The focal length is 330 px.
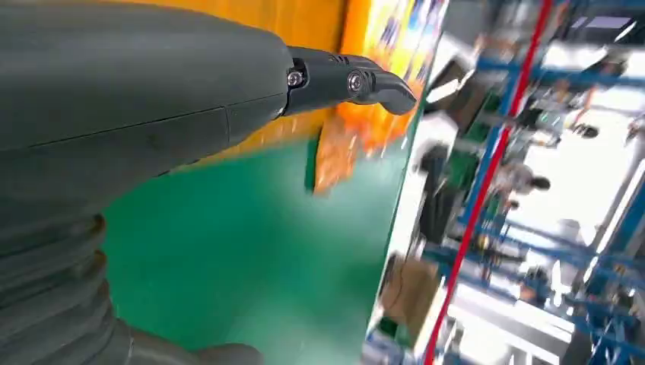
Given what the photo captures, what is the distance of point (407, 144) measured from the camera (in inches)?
31.63

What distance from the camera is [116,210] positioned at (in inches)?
10.46
